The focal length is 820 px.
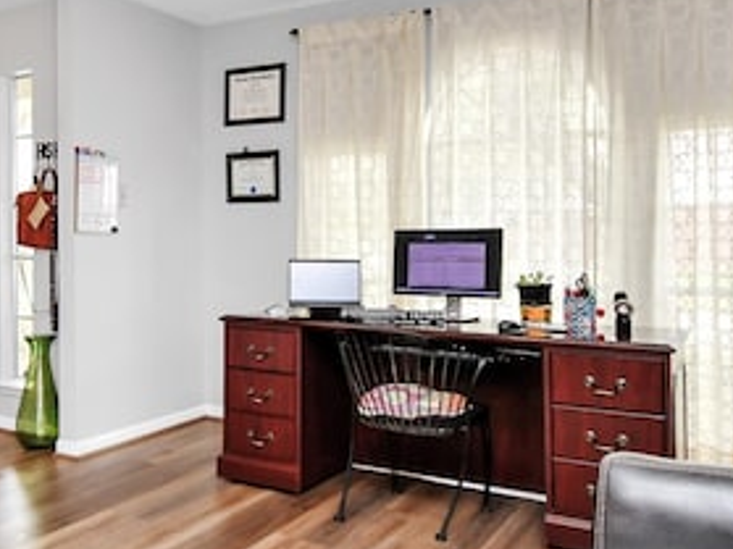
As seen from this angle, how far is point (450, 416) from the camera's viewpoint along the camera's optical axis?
334 cm

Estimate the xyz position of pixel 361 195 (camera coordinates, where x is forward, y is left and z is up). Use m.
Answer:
(4.39, 0.05, 0.42)

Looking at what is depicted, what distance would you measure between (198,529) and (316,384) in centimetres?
91

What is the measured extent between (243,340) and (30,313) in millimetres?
1653

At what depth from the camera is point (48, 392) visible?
4268 mm

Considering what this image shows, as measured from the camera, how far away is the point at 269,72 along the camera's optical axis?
15.6ft

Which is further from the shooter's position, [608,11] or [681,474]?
[608,11]

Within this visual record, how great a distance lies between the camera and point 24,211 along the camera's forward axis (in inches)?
168

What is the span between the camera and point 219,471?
153 inches

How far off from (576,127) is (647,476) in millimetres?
2834

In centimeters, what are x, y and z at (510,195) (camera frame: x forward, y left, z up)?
(407, -66, 38)

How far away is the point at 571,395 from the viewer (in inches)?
129

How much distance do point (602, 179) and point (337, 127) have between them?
4.49 ft

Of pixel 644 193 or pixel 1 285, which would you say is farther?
pixel 1 285

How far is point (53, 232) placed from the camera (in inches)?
167

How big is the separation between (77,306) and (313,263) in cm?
125

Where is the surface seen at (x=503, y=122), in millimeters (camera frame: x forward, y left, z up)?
(4072, -627, 737)

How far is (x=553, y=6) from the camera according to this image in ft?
12.9

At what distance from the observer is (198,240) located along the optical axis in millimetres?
4986

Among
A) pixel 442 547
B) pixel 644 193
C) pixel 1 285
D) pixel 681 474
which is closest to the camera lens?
pixel 681 474

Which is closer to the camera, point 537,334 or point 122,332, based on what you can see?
point 537,334

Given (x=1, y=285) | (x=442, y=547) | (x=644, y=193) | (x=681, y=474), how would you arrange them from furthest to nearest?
(x=1, y=285) → (x=644, y=193) → (x=442, y=547) → (x=681, y=474)

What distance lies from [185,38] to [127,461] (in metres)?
2.52
